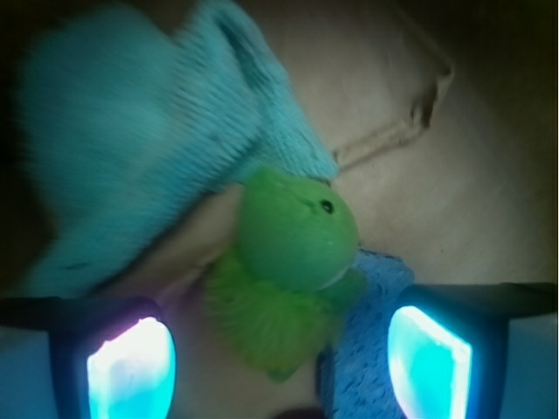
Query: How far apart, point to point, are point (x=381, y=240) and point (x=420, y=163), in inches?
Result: About 1.3in.
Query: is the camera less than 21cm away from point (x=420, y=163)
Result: Yes.
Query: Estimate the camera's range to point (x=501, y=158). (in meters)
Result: About 0.106m.
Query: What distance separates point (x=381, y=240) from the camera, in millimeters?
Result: About 109mm.
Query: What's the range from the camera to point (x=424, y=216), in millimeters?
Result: About 107mm.
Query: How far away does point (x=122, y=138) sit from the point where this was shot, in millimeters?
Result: About 91mm.
